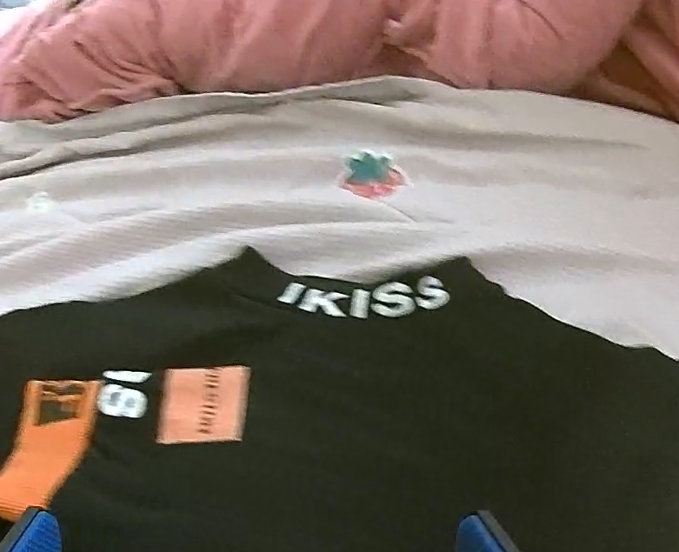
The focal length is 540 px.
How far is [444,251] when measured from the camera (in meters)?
0.33

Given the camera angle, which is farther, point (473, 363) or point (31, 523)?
point (473, 363)

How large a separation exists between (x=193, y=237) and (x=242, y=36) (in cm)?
23.7

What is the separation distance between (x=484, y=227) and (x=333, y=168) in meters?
0.14

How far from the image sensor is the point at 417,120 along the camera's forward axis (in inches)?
18.21

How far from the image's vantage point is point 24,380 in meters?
0.27

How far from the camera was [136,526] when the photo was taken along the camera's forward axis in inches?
7.27

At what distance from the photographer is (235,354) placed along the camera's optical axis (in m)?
0.28

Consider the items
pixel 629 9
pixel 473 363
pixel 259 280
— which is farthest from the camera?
pixel 629 9

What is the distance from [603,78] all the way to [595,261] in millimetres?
279

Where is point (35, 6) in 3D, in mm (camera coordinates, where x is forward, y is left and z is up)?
(703, 471, 477)

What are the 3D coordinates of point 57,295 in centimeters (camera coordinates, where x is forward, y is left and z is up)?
(34.2, 19.8, -0.8)

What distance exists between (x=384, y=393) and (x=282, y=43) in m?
0.37

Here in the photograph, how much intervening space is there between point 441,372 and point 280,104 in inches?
13.19

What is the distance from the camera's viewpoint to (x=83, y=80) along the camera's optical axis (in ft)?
1.63

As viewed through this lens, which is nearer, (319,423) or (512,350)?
(319,423)

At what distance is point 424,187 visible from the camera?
40.1 centimetres

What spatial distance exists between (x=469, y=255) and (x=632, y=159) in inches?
8.58

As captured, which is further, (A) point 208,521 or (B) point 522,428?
(B) point 522,428

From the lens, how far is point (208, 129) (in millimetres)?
498

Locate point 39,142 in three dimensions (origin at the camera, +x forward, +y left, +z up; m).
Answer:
(0.532, 0.333, 0.167)

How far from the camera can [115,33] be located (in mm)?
470

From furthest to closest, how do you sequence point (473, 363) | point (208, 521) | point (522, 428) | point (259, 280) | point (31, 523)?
point (259, 280) > point (473, 363) > point (522, 428) > point (208, 521) > point (31, 523)
